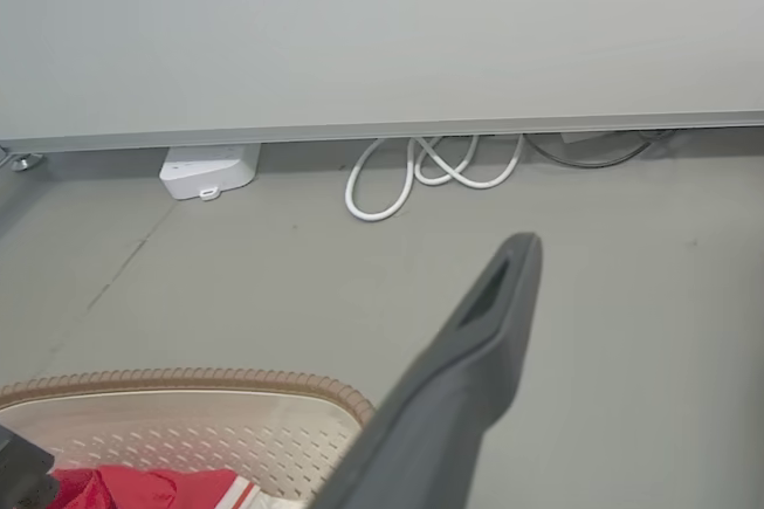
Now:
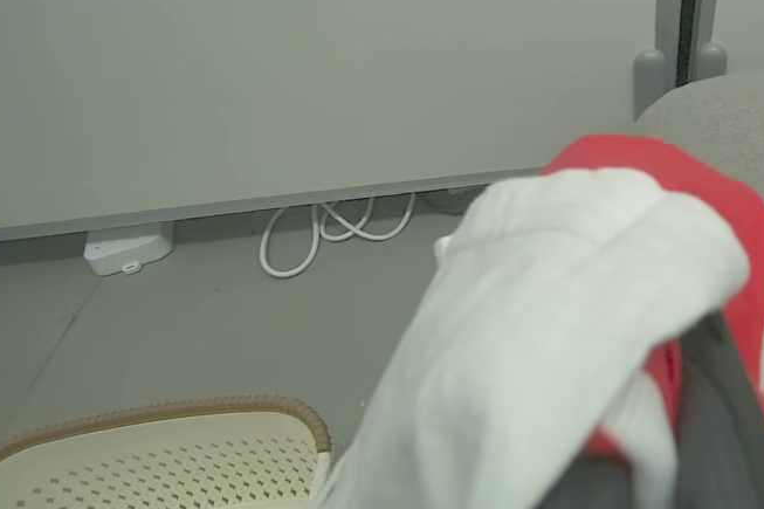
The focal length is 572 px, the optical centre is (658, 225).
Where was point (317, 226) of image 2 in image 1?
[412, 165]
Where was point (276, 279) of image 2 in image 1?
[361, 222]
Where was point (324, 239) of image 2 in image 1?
[418, 181]
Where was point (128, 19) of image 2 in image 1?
out of view
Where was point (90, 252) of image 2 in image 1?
[167, 171]
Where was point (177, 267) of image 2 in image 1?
[256, 198]
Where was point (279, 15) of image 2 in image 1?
out of view
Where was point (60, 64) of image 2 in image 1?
out of view
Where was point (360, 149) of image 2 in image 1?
[467, 73]
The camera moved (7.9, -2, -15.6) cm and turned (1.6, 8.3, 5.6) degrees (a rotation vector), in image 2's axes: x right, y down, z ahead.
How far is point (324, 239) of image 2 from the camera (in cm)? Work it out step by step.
Match in image 1: (418, 181)
Lens distortion: small
With the camera's turn undone = (418, 181) rotated by (-1.6, -8.3, -5.6) degrees = (311, 224)
Parallax in y = 224 − 239 = -15 px
Pixels from centre = 224 − 225 = -1 px
Depth = (focal length × move down − pixels from centre × move ahead) ÷ parallax = (572 × (-2) − (-1) × (-15.6)) ÷ (-15) = (-1144 − 15.6) ÷ (-15) = -1159.6 ÷ (-15) = 77.3 cm
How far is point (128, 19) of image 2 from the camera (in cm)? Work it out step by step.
Match in image 1: out of view, so can't triangulate
Estimated depth ≈ 54.5 cm
